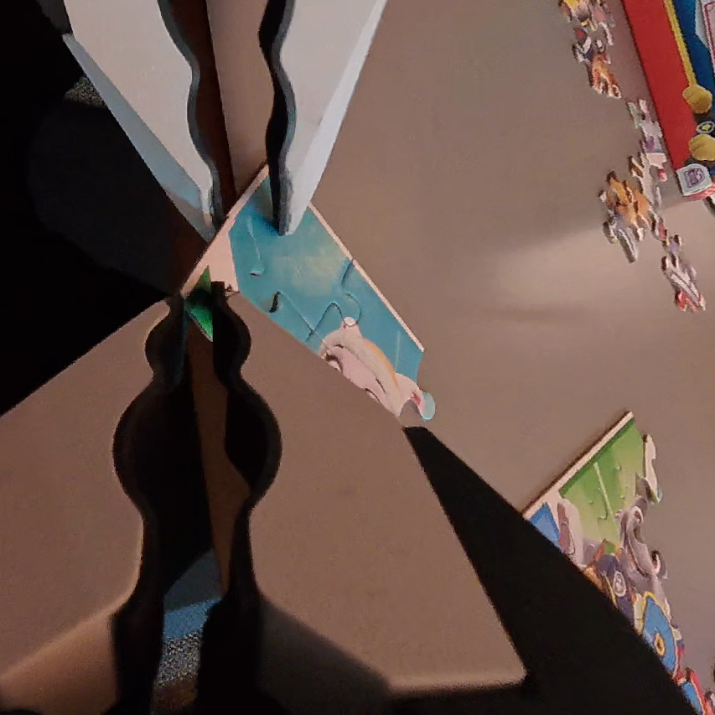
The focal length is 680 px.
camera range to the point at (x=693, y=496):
36.8 centimeters
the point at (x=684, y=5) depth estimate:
46.4 centimeters
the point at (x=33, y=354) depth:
23.6 centimeters
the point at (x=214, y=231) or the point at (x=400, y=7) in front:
the point at (x=214, y=231)
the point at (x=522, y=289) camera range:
28.8 centimeters
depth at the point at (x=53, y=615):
6.3 centimeters
